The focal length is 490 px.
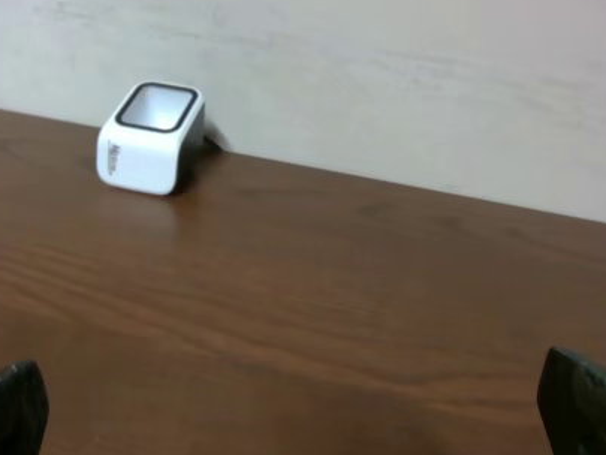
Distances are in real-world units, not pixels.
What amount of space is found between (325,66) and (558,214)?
0.332 metres

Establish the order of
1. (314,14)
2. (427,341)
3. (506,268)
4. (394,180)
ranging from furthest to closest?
(394,180) > (314,14) > (506,268) > (427,341)

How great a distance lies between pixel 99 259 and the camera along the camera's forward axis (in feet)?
1.296

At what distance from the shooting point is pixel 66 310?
1.115ft

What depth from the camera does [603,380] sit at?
8.1cm

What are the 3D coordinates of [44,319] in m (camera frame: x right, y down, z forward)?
(-0.180, 0.064, 0.330)

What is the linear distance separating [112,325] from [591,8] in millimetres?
538

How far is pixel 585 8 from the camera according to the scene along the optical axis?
0.494m

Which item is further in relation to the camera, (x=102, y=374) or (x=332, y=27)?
(x=332, y=27)

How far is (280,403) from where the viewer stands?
0.973 ft

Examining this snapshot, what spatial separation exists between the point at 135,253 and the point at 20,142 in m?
0.284

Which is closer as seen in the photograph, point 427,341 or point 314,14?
point 427,341

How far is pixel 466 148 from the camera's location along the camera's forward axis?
0.581 metres

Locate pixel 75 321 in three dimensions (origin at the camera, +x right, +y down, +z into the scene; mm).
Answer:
(-159, 65, 332)

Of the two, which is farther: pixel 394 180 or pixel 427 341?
pixel 394 180

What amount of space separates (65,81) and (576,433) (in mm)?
687

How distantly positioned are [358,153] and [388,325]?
0.286 m

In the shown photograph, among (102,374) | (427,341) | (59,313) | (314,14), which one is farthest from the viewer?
(314,14)

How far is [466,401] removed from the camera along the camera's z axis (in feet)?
1.047

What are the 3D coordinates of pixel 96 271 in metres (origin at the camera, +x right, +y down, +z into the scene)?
(-0.165, 0.035, 0.381)

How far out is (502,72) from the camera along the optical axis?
0.535 metres

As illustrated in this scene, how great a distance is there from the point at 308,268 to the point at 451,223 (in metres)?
0.196

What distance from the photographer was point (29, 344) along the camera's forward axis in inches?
12.13
